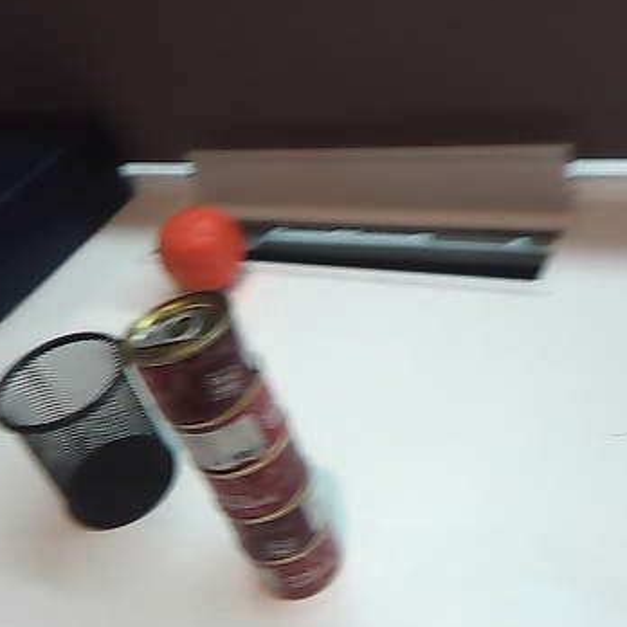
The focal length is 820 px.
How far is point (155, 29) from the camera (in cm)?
75.6
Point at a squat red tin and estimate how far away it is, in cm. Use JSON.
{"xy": [184, 348], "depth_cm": 34.8}
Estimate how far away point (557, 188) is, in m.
0.638
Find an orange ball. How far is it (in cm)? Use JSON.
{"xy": [200, 236], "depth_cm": 66.5}
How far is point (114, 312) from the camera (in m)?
0.733
